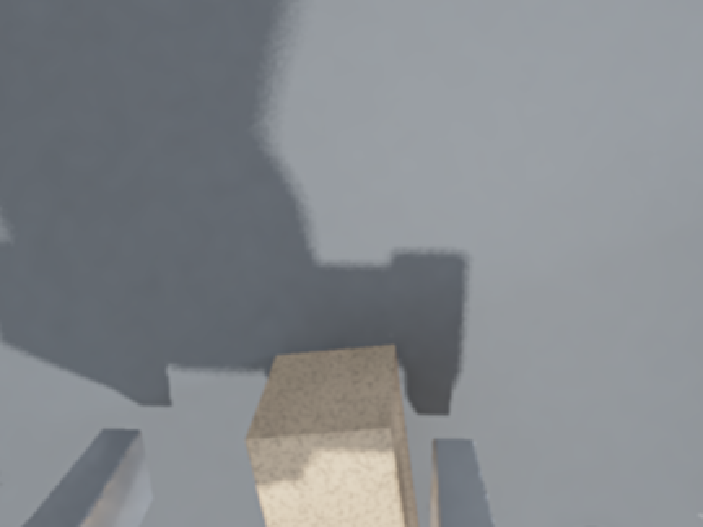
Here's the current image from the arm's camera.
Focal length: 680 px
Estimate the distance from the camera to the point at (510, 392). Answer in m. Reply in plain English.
It's roughly 0.189 meters from the lens.
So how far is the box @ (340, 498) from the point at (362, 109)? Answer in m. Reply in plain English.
0.091 meters
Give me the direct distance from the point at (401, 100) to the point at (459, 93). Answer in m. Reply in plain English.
Looks like 0.014 meters.
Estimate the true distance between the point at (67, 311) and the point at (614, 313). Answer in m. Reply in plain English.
Roughly 0.148 meters.
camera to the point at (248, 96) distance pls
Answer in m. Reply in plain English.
Close to 0.165 meters.
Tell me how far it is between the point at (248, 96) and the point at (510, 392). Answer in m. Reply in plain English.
Roughly 0.105 meters.
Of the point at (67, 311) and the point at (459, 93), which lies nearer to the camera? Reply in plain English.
the point at (459, 93)
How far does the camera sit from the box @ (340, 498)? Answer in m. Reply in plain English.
That's 0.157 meters.
